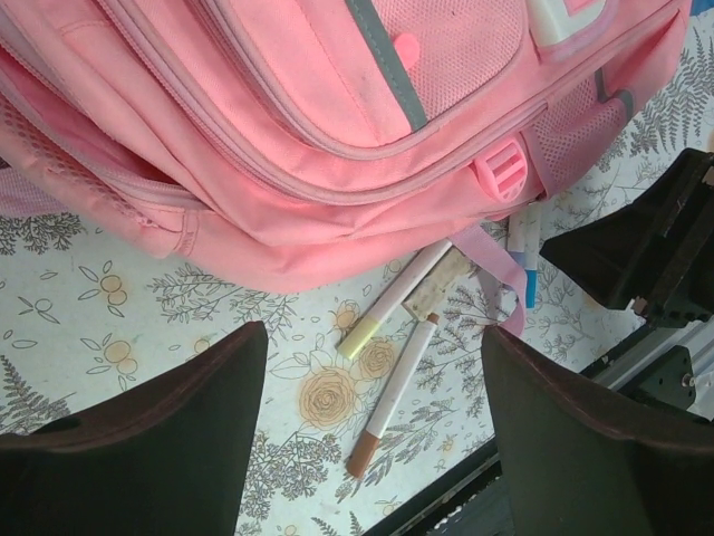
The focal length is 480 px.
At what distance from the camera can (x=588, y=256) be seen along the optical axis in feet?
1.001

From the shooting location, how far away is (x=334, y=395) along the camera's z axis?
12.48 inches

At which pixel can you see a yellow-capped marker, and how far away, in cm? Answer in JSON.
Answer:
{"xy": [396, 299], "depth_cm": 31.8}

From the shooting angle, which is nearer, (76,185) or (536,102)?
(76,185)

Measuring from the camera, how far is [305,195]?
0.758 ft

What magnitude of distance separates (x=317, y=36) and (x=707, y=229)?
0.726 feet

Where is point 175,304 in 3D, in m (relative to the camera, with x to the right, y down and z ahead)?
(-0.100, 0.020, 0.271)

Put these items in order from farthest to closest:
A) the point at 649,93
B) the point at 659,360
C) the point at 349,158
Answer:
1. the point at 659,360
2. the point at 649,93
3. the point at 349,158

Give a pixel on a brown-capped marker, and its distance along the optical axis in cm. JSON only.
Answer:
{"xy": [396, 385], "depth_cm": 32.7}

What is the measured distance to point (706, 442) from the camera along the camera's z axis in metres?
0.058

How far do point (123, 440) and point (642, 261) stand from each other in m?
0.285

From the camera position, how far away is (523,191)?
316mm

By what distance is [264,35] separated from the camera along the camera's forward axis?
0.191 m

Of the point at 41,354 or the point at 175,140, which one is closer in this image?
the point at 175,140

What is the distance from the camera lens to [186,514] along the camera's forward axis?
8.9 centimetres

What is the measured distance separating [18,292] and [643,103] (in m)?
0.405

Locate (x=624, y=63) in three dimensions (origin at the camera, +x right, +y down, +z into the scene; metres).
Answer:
(0.190, -0.146, 0.329)

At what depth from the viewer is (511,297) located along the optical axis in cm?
37.1

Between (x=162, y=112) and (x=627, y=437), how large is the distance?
0.636 ft
